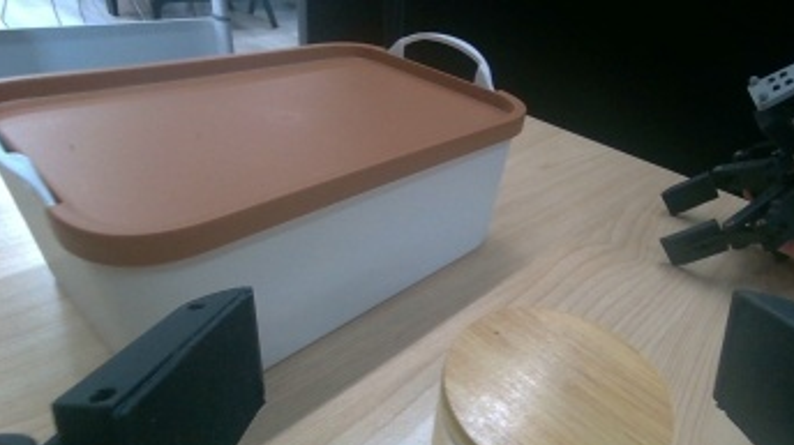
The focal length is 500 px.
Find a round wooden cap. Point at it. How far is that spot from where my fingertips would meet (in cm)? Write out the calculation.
Where the fingertips would meet: at (488, 310), depth ≈ 11.4 cm
Round wooden cap: at (555, 397), depth ≈ 14.3 cm
Ahead = object depth − fingertip depth = 14.3 − 11.4 = 2.9 cm
Right of the fingertips ≈ 2.2 cm
Down from the fingertips ≈ 2.7 cm
Distance = √(ahead² + right² + down²) = √(2.9² + 2.2² + 2.7²) = 4.5 cm
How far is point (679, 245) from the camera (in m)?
0.35
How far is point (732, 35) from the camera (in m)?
0.71
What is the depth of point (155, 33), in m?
1.65
